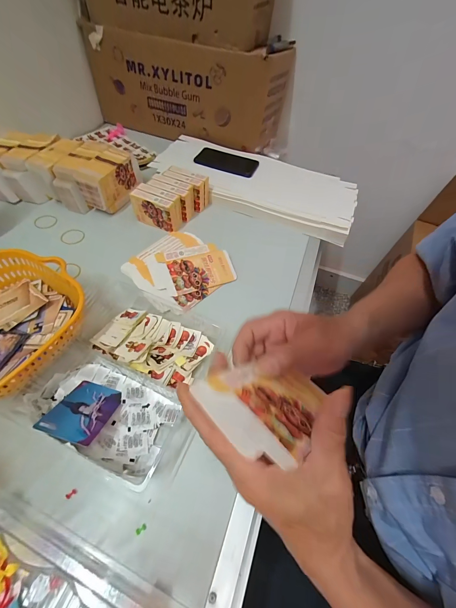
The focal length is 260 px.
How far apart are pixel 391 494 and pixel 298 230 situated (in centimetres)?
48.8

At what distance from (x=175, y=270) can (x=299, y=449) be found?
1.137ft

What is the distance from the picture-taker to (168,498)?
0.972 ft

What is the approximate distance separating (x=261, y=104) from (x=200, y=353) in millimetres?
747

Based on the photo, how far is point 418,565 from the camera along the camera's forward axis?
0.756 ft

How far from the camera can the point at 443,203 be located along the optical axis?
2.944ft

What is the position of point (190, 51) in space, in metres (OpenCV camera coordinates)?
(-0.092, -0.625, 0.635)

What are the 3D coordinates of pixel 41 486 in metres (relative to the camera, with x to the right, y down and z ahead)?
(-0.214, 0.210, 0.294)

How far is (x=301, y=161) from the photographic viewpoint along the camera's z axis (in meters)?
0.983

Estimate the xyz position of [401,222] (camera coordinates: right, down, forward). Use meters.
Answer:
(0.735, -0.344, 1.090)

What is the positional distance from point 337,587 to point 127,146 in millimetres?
965

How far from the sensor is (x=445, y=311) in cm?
24.4

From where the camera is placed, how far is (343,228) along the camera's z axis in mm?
553

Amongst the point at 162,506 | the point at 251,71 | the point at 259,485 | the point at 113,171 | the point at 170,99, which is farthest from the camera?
the point at 170,99

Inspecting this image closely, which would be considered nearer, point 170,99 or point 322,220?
point 322,220

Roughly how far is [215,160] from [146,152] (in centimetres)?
22.1

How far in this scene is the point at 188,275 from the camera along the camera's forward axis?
1.488 feet

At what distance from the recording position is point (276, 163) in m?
0.703

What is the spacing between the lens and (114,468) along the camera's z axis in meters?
0.283

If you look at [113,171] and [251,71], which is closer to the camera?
[113,171]

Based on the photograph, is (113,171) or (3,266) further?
(113,171)

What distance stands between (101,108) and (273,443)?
1.053 metres

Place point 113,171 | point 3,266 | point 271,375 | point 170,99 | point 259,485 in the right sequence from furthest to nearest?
point 170,99, point 113,171, point 3,266, point 271,375, point 259,485
